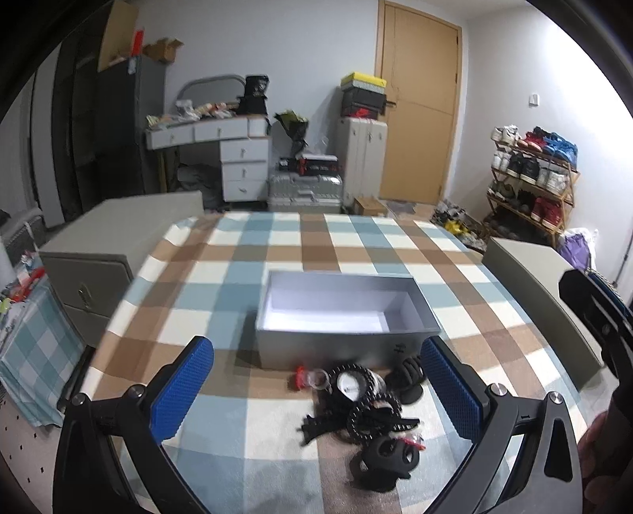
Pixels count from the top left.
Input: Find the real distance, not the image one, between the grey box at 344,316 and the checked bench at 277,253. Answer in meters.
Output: 0.19
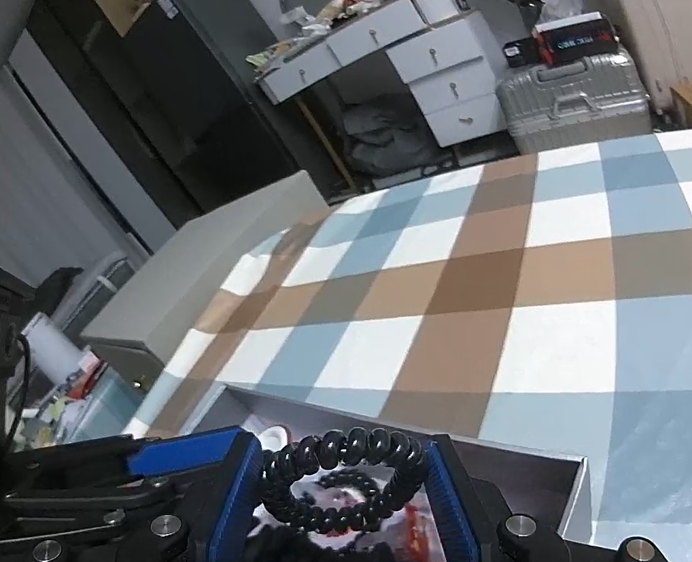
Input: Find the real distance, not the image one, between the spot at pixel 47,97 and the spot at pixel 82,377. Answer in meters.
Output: 2.64
